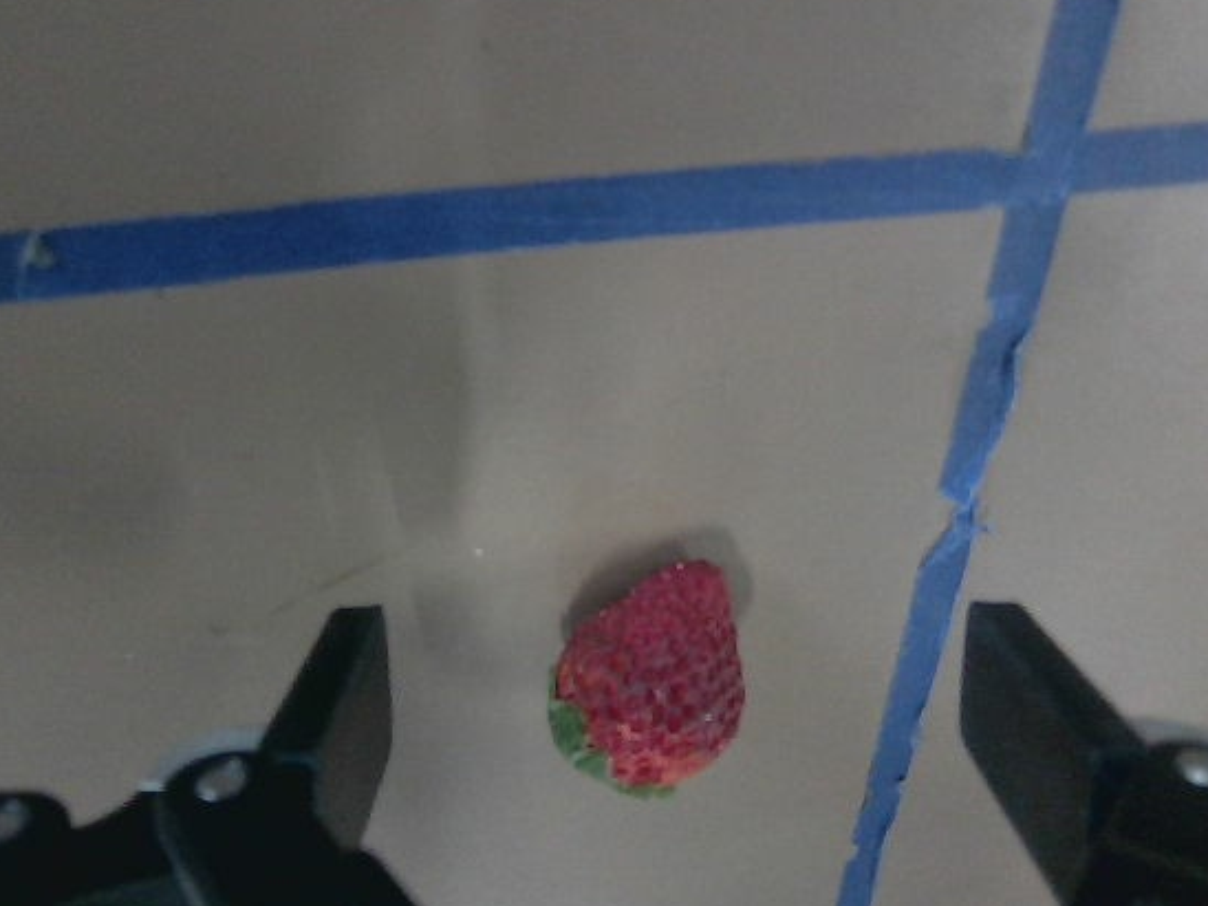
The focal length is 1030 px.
lens-to-strawberry distance:
163 millimetres.
the strawberry - width:
35 millimetres.
